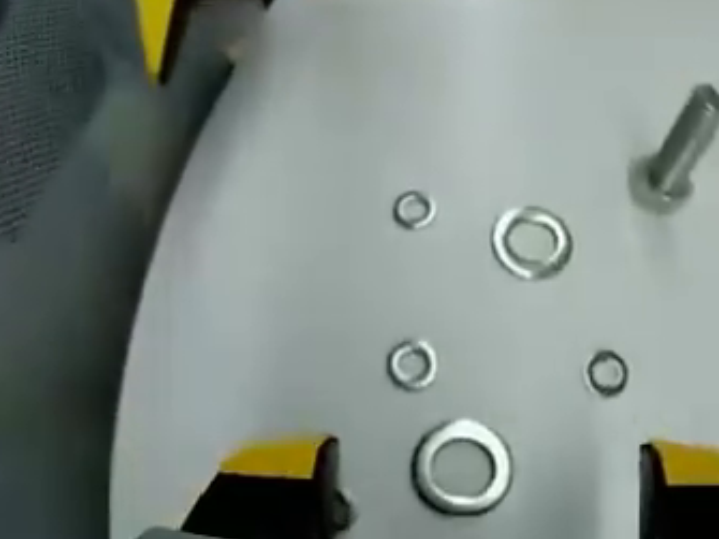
Input: Point to a large upright bolt.
Output: (679, 147)
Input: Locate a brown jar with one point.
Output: This photo doesn't show any brown jar.
Input: what's the real distance the large washer seen at (533, 241) to point (653, 467)
Measure in centimetres.
Output: In the real scene, the large washer seen at (533, 241) and point (653, 467) are separated by 12.2 cm, point to point.
